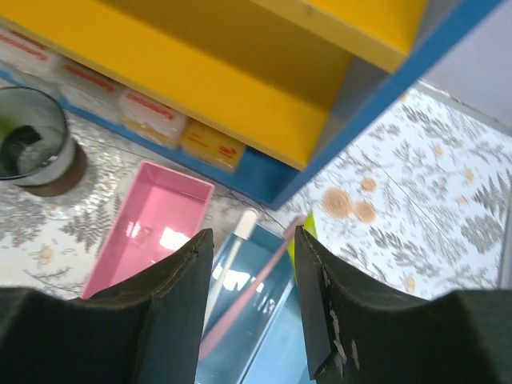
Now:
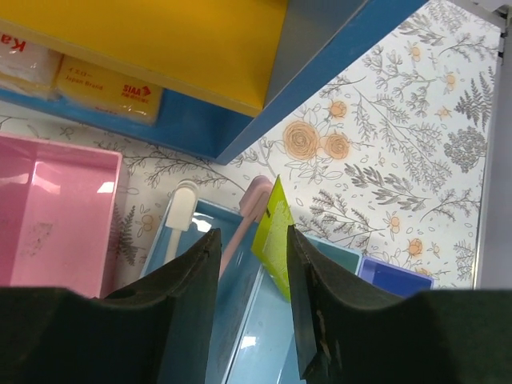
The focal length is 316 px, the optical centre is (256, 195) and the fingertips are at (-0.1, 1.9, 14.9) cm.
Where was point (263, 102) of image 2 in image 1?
[307, 162]
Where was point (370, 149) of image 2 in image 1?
[393, 218]
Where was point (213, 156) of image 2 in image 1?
[268, 202]
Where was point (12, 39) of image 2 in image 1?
[166, 113]
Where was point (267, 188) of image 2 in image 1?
[303, 221]
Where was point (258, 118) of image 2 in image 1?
[302, 172]
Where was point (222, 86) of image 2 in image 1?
[284, 149]
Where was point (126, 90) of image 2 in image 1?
[221, 149]
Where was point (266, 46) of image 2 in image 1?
[313, 131]
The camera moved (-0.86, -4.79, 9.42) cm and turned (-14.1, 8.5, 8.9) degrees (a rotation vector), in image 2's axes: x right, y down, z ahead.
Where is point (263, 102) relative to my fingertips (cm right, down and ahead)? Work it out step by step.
Same point in image 1: (307, 162)
Lens distortion: small
Corrected for the turn = (307, 162) rotated by (14.1, -8.5, -8.9) degrees = (249, 76)
Disparity in y = 76 - 102 = -26 px
Pixels from centre = 76 - 195 = -119 px
Depth = (focal length × move down - pixels from centre × move ahead) / disparity = (316 × (-4.79) - (-119) × 9.42) / (-26) = (-1513.64 - (-1120.98)) / (-26) = -392.66 / (-26) = 15.1 cm
Right of the camera = (x - centre x) × depth / focal length = (263 - 256) × 15.1 / 316 = 0.3 cm
Down from the camera = (y - centre y) × depth / focal length = (102 - 195) × 15.1 / 316 = -4.4 cm
From the fingertips = (right, down, depth) - fingertips = (0.3, -4.4, 15.1) - (-0.1, 1.9, 14.9) = (0.4, -6.3, 0.2) cm
Between the fingers? no
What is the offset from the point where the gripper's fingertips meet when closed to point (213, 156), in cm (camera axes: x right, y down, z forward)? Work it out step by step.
Same point in image 1: (268, 202)
Lens distortion: small
Corrected for the turn = (268, 202) rotated by (14.1, -8.5, -8.9) degrees = (215, 125)
Disparity in y = 125 - 156 = -31 px
Pixels from centre = 125 - 195 = -70 px
Depth = (focal length × move down - pixels from centre × move ahead) / disparity = (316 × (-4.79) - (-70) × 9.42) / (-31) = (-1513.64 - (-659.4)) / (-31) = -854.24 / (-31) = 27.6 cm
Right of the camera = (x - centre x) × depth / focal length = (213 - 256) × 27.6 / 316 = -3.8 cm
Down from the camera = (y - centre y) × depth / focal length = (156 - 195) × 27.6 / 316 = -3.4 cm
From the fingertips = (right, down, depth) - fingertips = (-3.8, -3.4, 27.6) - (-0.1, 1.9, 14.9) = (-3.7, -5.3, 12.7) cm
Between the fingers? no
